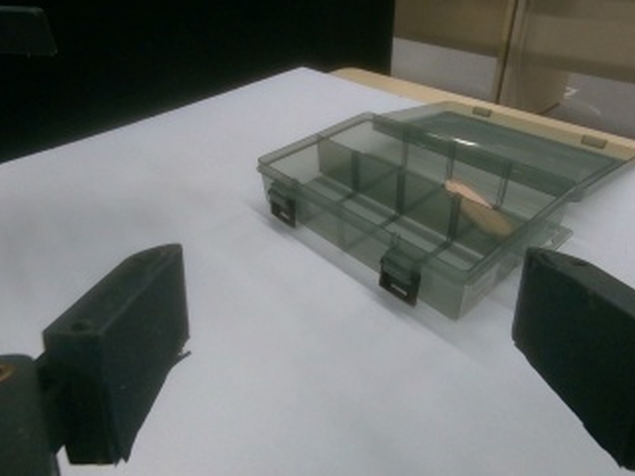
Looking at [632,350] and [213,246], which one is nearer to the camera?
[632,350]

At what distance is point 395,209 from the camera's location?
1.123 ft

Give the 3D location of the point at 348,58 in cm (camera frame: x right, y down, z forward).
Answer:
(8.7, -50.9, 122.1)

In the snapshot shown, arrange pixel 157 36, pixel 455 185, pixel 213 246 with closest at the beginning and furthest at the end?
pixel 213 246
pixel 455 185
pixel 157 36

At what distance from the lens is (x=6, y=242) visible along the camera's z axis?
1.141 ft

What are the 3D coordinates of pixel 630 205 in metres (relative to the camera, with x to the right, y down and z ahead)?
(0.243, -0.026, 0.337)

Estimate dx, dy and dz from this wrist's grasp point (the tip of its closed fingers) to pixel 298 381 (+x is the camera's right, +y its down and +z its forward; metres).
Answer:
(-0.017, 0.070, 0.117)

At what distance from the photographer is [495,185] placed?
13.28 inches

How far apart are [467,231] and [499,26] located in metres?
1.585

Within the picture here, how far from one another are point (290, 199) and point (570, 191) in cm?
18.9

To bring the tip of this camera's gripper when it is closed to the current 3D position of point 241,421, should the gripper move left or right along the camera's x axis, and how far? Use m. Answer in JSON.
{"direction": "left", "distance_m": 0.045}

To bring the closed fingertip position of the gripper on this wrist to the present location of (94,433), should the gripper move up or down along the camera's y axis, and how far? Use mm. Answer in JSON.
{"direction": "down", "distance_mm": 19}

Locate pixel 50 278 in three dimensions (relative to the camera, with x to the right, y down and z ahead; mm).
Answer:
(-194, 30, 309)

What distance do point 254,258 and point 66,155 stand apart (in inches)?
11.72

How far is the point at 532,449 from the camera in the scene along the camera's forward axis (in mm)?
195

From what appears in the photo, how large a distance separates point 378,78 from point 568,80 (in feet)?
6.596

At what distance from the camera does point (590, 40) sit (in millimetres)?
1382

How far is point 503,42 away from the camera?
61.86 inches

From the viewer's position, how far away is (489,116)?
1.525ft

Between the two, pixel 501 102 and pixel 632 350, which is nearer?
pixel 632 350

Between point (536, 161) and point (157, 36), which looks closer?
point (536, 161)

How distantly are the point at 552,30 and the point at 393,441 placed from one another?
5.439 feet

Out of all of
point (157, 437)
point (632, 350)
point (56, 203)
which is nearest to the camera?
point (632, 350)

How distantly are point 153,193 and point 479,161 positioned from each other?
285 mm

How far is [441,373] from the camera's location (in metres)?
0.228

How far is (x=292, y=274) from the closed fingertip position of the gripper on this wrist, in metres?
0.186

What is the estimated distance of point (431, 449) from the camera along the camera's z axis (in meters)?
0.197
